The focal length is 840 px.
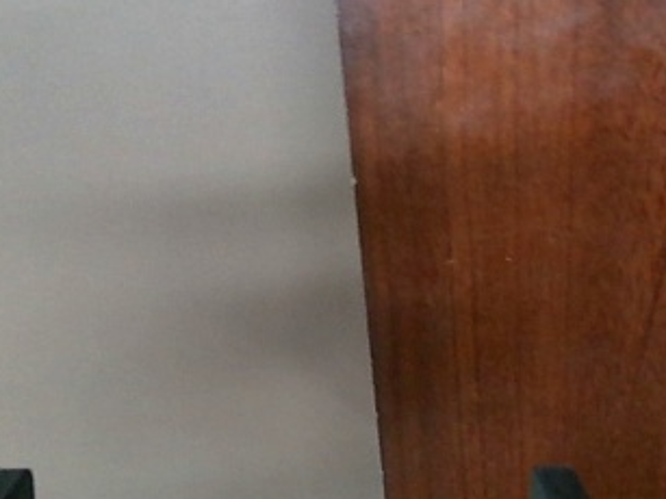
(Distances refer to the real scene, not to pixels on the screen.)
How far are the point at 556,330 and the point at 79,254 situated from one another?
1.111 ft

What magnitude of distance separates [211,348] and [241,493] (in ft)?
0.374

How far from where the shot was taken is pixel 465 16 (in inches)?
12.57

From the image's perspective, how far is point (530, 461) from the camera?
1.238 ft

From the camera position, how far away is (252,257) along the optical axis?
567 millimetres

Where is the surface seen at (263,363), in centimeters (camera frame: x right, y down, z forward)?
(-4.8, 7.8, 59.0)

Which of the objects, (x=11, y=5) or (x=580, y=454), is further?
(x=11, y=5)

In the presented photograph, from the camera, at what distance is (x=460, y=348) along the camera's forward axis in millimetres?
361

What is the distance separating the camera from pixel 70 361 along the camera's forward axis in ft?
1.935

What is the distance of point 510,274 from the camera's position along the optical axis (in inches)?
13.82

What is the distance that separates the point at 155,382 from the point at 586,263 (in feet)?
1.136

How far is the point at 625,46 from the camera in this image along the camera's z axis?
323mm

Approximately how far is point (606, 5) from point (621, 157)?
0.061 m

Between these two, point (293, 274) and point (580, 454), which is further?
point (293, 274)

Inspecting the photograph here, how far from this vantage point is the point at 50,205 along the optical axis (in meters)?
0.557

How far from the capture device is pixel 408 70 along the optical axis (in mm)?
326

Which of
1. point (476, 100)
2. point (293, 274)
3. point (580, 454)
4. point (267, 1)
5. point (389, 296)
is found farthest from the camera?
point (293, 274)

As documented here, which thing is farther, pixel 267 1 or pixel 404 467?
pixel 267 1

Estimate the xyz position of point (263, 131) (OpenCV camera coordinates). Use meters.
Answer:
(-0.045, -0.077, 0.542)

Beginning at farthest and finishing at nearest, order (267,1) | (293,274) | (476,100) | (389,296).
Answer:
(293,274), (267,1), (389,296), (476,100)

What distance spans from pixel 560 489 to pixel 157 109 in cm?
44.5

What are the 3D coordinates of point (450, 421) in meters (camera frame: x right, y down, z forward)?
(0.051, 0.074, 0.371)

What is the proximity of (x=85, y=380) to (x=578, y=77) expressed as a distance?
1.349ft
